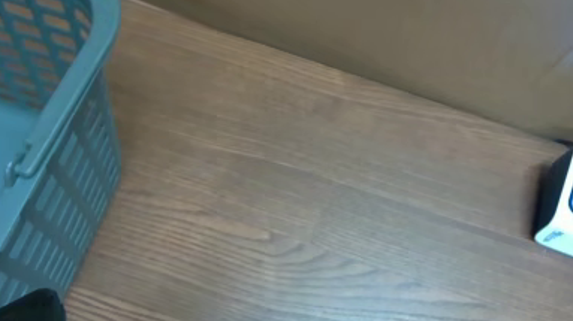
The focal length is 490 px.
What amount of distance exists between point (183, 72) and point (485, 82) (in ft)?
1.324

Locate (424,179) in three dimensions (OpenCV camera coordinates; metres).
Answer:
(0.180, 0.025, 0.626)

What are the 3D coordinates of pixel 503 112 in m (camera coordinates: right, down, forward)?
(0.305, -0.067, 0.663)

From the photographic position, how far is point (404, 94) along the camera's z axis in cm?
67.8

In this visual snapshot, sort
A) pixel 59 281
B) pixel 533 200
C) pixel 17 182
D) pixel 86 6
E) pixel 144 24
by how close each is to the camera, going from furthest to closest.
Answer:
pixel 144 24 → pixel 533 200 → pixel 59 281 → pixel 86 6 → pixel 17 182

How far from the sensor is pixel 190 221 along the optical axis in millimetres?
578

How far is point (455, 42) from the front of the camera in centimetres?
58.2

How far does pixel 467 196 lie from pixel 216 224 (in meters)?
0.322

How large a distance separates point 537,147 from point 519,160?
0.126 feet

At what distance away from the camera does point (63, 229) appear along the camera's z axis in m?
0.420

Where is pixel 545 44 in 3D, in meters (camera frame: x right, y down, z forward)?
(0.298, -0.134, 0.536)

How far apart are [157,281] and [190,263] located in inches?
1.55

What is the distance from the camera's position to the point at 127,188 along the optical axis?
588 millimetres

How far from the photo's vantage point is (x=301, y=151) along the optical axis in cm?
62.8

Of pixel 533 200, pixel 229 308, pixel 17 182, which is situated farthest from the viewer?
pixel 533 200

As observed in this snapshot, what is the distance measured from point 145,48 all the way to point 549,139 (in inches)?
22.88

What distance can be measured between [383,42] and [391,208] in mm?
215

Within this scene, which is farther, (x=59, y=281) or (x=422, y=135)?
(x=422, y=135)

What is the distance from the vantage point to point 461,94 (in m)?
0.659

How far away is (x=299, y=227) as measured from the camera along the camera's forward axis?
586mm

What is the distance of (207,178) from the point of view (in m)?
0.602

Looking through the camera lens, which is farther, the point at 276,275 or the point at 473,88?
the point at 473,88

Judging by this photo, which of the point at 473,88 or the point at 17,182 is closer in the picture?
the point at 17,182
